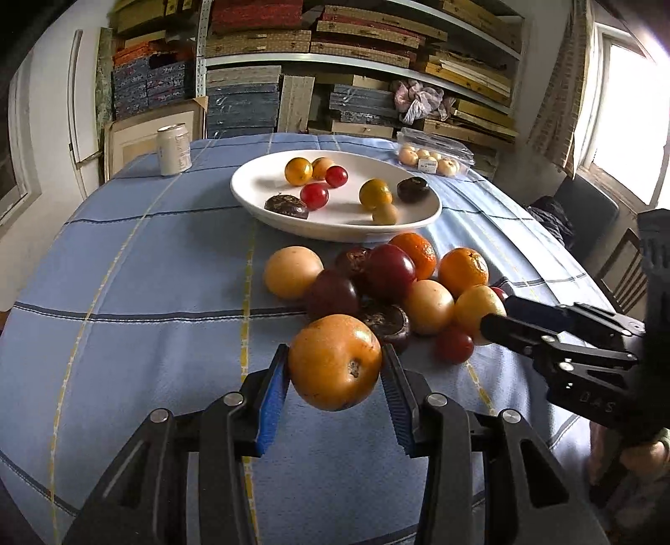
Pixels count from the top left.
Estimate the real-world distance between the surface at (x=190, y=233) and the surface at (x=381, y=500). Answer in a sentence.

The straight-line distance between the surface at (x=190, y=233) and the surface at (x=381, y=500) is 28.3cm.

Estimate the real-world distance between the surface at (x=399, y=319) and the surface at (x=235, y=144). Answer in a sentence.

The straight-line distance between the surface at (x=399, y=319) and the surface at (x=235, y=144) is 55.2cm.

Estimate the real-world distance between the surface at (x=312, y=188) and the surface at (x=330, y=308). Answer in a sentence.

The straight-line distance between the surface at (x=312, y=188) and the surface at (x=330, y=308) is 15.7cm.

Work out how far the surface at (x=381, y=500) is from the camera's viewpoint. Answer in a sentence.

Seen from the camera, the surface at (x=381, y=500) lies at a depth of 9.9cm.

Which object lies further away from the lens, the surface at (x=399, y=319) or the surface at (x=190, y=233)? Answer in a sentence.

Of the surface at (x=399, y=319) and the surface at (x=190, y=233), the more remote from the camera is the surface at (x=190, y=233).

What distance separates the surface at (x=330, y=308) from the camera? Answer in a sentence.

In camera coordinates, the surface at (x=330, y=308) has a depth of 16.1cm.

